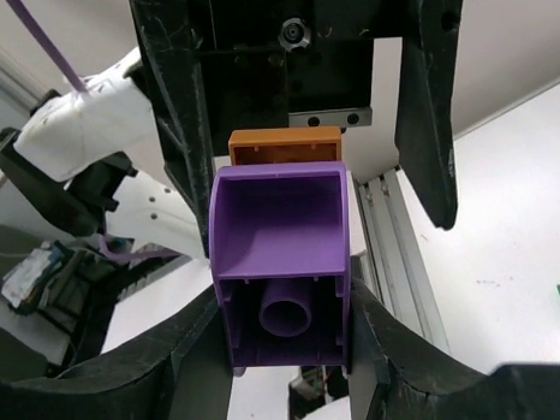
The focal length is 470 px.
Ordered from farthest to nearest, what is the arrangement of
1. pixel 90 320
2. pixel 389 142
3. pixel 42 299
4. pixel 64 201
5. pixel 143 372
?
pixel 90 320, pixel 42 299, pixel 389 142, pixel 64 201, pixel 143 372

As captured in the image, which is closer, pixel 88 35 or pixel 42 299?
pixel 88 35

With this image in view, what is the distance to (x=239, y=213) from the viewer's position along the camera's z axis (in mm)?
122

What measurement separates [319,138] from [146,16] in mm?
80

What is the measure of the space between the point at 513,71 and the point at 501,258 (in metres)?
0.324

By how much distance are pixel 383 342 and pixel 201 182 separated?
96 millimetres

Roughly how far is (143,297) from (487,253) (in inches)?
27.55

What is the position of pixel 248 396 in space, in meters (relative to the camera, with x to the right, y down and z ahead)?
(-0.043, 0.254, 0.638)

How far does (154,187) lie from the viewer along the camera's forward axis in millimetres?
510

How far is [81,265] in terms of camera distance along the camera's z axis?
2729 millimetres

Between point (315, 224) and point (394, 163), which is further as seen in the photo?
point (394, 163)

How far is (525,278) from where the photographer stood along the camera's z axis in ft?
1.614

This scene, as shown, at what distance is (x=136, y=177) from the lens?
1.669 ft

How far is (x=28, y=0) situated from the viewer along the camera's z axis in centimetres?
62.0

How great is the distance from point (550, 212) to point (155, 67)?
19.78 inches

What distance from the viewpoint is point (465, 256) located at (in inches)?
22.04

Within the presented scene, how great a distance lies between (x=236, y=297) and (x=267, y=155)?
40 mm

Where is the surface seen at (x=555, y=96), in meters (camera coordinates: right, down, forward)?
(0.383, -0.157, 0.633)

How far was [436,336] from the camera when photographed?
0.517m

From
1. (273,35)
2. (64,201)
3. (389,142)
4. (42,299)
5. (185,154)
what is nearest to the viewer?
(185,154)

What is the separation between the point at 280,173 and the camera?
0.114 metres

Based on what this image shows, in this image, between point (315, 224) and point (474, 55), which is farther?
point (474, 55)

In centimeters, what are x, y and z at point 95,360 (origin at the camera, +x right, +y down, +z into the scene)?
(-3.2, 2.7, 8.4)
